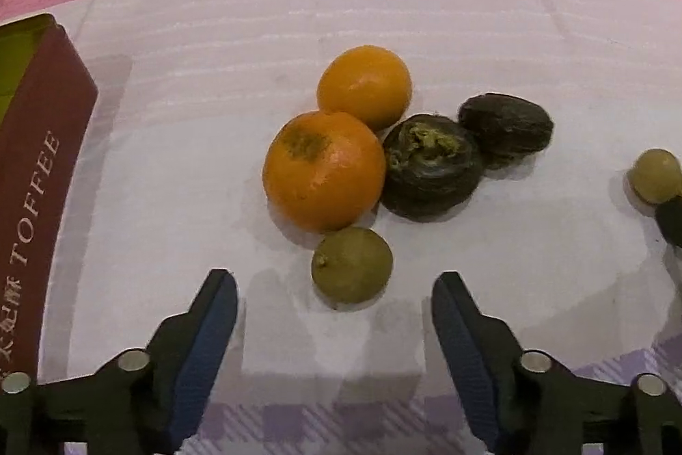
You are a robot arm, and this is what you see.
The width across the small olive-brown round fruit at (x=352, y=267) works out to 0.026 m.
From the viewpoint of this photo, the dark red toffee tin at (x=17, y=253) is 0.124 m away.
